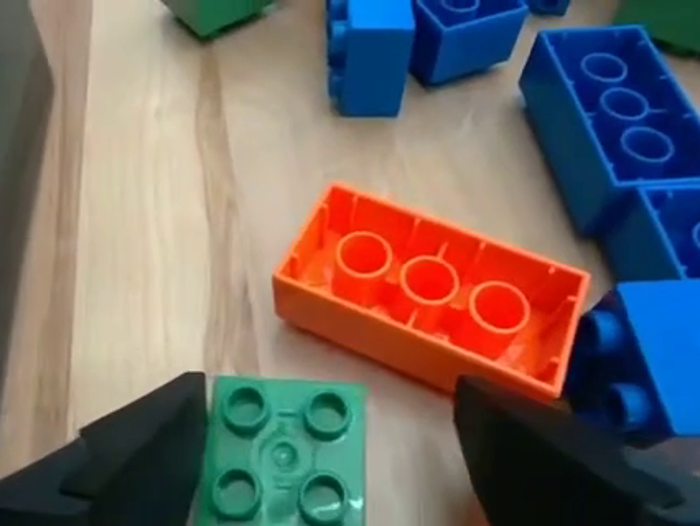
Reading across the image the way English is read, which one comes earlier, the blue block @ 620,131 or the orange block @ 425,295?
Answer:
the orange block
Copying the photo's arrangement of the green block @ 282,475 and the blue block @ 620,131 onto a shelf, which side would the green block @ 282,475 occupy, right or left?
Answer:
left
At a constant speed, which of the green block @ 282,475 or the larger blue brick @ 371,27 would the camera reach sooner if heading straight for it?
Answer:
the green block
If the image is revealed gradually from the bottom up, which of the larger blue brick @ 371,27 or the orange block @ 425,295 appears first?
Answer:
the orange block
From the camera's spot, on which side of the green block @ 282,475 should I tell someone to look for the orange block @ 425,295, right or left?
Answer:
right
